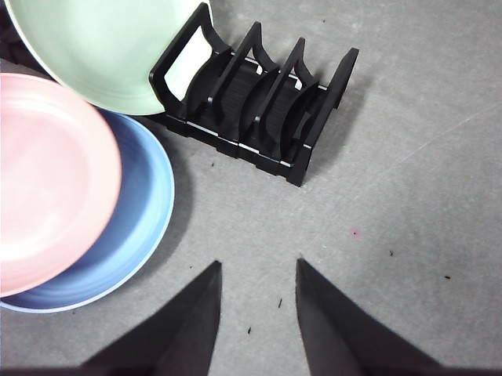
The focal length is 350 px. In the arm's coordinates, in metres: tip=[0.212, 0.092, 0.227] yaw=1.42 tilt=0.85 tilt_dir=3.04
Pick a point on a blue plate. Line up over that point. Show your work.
Blue plate: at (142, 204)
Where the gripper would land: (267, 330)
Gap right in the image: about -0.122 m
Gap up in the image: about 0.112 m
Image right, in the arm's axes = (cos(yaw), sin(yaw)) = (cos(1.42), sin(1.42)) = (0.150, 0.989)
Image up, in the arm's axes = (-sin(yaw), cos(yaw)) = (-0.989, 0.150)
Move = gap right * image right + gap up * image up = -0.122 * (0.150, 0.989) + 0.112 * (-0.989, 0.150) = (-0.129, -0.104) m
Target = tip + move = (0.212, 0.092) + (-0.129, -0.104) = (0.083, -0.012) m
Length of the move = sqrt((-0.129)^2 + (-0.104)^2) = 0.166 m
Lined up before the move (within 0.02 m)? 0.166 >= 0.02, so no
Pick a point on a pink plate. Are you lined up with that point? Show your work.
Pink plate: at (47, 180)
Where the gripper would land: (267, 330)
Gap right in the image: about -0.218 m
Gap up in the image: about 0.135 m
Image right, in the arm's axes = (cos(yaw), sin(yaw)) = (cos(1.42), sin(1.42)) = (0.150, 0.989)
Image up, in the arm's axes = (-sin(yaw), cos(yaw)) = (-0.989, 0.150)
Move = gap right * image right + gap up * image up = -0.218 * (0.150, 0.989) + 0.135 * (-0.989, 0.150) = (-0.166, -0.195) m
Target = tip + move = (0.212, 0.092) + (-0.166, -0.195) = (0.046, -0.103) m
Length of the move = sqrt((-0.166)^2 + (-0.195)^2) = 0.256 m
Lined up (within 0.02 m)? 0.256 >= 0.02, so no
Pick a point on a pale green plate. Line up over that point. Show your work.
Pale green plate: at (95, 47)
Where the gripper would land: (267, 330)
Gap right in the image: about -0.163 m
Gap up in the image: about 0.243 m
Image right, in the arm's axes = (cos(yaw), sin(yaw)) = (cos(1.42), sin(1.42)) = (0.150, 0.989)
Image up, in the arm's axes = (-sin(yaw), cos(yaw)) = (-0.989, 0.150)
Move = gap right * image right + gap up * image up = -0.163 * (0.150, 0.989) + 0.243 * (-0.989, 0.150) = (-0.265, -0.125) m
Target = tip + move = (0.212, 0.092) + (-0.265, -0.125) = (-0.053, -0.033) m
Length of the move = sqrt((-0.265)^2 + (-0.125)^2) = 0.293 m
Lined up before the move (within 0.02 m)? 0.293 >= 0.02, so no
